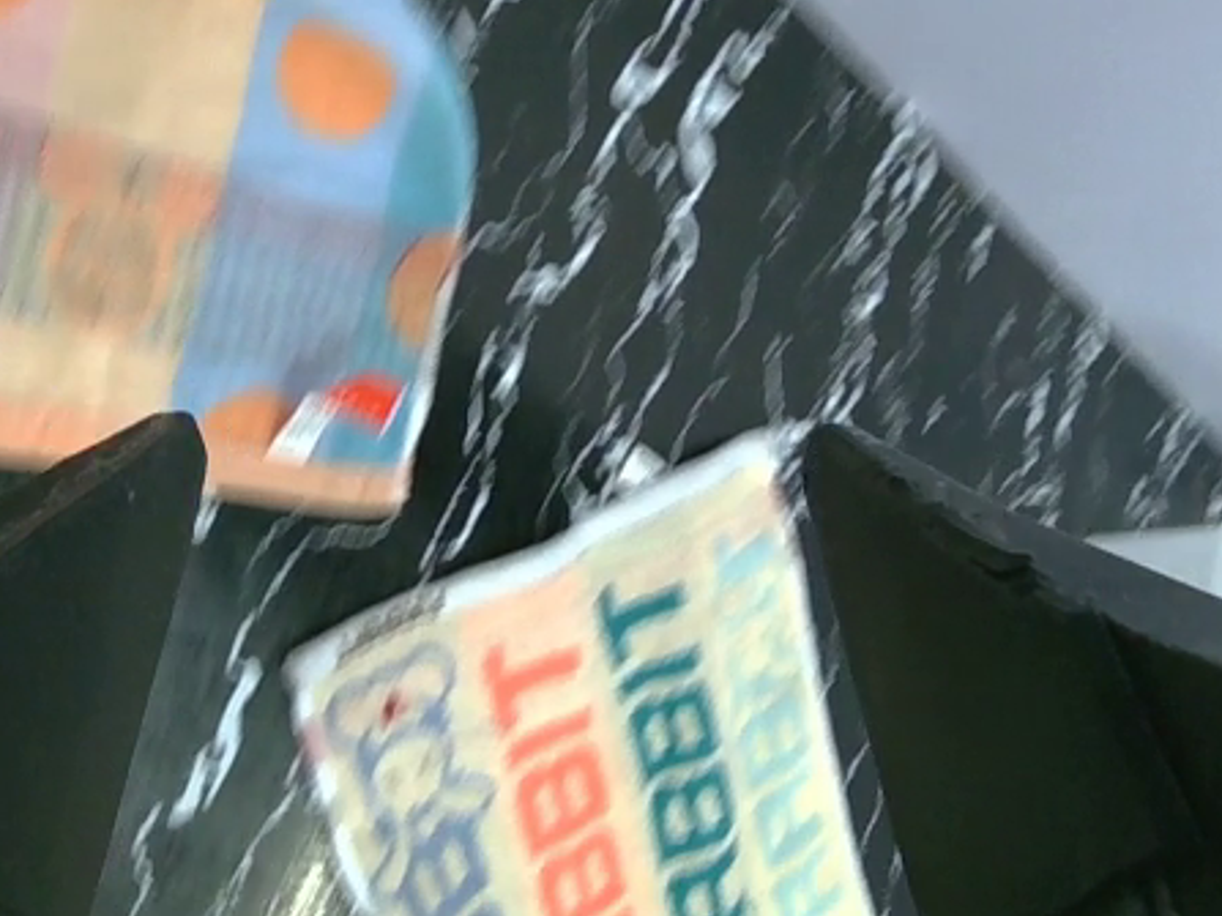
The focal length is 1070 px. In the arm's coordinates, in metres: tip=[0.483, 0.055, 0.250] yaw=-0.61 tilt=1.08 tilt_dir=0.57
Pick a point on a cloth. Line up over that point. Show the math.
Cloth: at (569, 742)
Going straight down, the gripper lands at: (89, 415)
Error right in the image ≈ 0.194 m
Error up in the image ≈ -0.131 m
Image right, in the arm's axes = (cos(yaw), sin(yaw)) = (cos(-0.61), sin(-0.61)) = (0.820, -0.573)
Image up, in the arm's axes = (-sin(yaw), cos(yaw)) = (0.573, 0.820)
Move = error right * image right + error up * image up = 0.194 * (0.820, -0.573) + (-0.131) * (0.573, 0.820) = (0.084, -0.219) m
Goal = tip + move = (0.483, 0.055) + (0.084, -0.219) = (0.567, -0.164) m
Distance to move = sqrt(0.084^2 + (-0.219)^2) = 0.235 m
Lined up already (within 0.02 m)? 0.235 >= 0.02, so no
